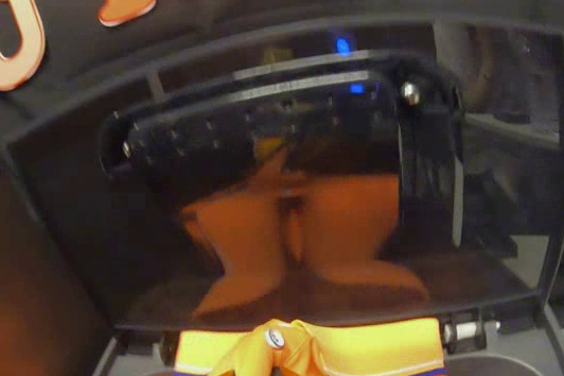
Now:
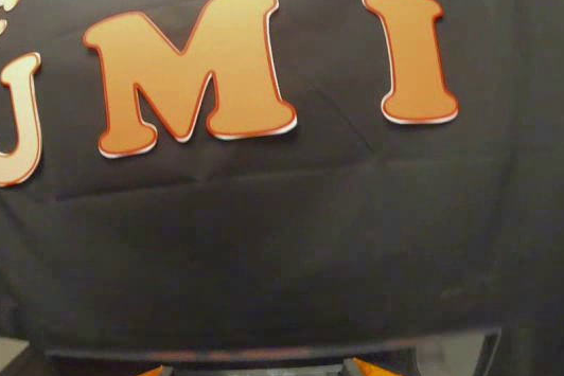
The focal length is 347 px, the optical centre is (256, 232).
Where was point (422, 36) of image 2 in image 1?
out of view
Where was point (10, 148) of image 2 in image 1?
[14, 50]
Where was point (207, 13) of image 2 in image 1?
out of view
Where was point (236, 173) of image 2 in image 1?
[243, 14]
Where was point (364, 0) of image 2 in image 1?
out of view
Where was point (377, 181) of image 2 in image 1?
[393, 15]
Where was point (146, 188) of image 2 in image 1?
[152, 48]
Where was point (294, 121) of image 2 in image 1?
out of view
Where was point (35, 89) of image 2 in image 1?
out of view
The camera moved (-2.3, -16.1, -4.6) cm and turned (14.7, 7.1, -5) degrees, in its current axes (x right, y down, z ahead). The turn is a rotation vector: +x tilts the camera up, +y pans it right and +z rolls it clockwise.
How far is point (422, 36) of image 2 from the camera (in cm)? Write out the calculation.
Same point in image 1: out of view, so can't triangulate
Depth by eye ≈ 48.7 cm
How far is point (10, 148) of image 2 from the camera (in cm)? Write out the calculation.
Same point in image 1: (14, 50)
Lens distortion: too large to triangulate
Depth by eye ≈ 63.1 cm
